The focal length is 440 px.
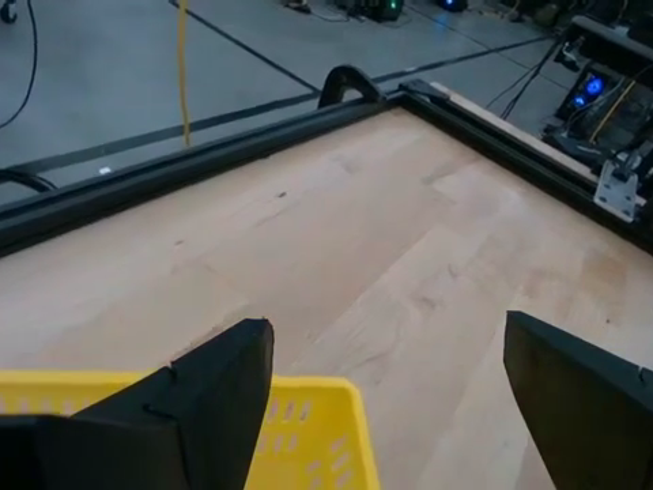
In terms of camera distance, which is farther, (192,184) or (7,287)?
(192,184)

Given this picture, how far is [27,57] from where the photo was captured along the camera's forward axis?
2.051 m

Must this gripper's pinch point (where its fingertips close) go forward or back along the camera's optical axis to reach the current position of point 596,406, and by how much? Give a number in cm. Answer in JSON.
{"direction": "back", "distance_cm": 3.9}

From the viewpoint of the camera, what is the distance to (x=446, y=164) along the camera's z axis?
1.690 feet

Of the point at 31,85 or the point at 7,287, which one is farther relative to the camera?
the point at 31,85

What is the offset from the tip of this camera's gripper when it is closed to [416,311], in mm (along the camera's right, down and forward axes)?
(51, 28, 210)

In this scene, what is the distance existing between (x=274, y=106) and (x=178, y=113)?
52.9 centimetres

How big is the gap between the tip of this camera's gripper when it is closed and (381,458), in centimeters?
15.1

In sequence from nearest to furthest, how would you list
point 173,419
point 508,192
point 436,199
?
1. point 173,419
2. point 436,199
3. point 508,192

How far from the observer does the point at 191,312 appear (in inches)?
10.35

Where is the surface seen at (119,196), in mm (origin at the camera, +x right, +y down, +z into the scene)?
(-139, -32, 302)

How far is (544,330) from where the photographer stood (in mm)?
91

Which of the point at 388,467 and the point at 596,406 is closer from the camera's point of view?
the point at 596,406

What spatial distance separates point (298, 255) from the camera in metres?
0.326

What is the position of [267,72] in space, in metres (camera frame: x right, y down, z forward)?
(-0.355, -1.040, 2.687)

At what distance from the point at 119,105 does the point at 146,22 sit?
106.8 cm

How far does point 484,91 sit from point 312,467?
148.20 inches

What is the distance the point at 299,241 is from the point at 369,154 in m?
0.180

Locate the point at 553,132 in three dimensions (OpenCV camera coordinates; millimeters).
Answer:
(1643, -814, 3118)

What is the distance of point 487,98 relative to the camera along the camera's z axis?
11.107 feet

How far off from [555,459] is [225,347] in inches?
2.64

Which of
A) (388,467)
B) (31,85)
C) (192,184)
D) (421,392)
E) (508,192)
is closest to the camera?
(388,467)

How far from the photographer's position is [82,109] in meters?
1.882

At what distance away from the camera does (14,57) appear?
6.619ft

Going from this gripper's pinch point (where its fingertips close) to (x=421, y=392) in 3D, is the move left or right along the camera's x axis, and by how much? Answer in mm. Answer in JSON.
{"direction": "right", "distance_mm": 43}

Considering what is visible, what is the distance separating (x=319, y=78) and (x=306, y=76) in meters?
0.089

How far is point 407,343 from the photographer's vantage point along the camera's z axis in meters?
0.292
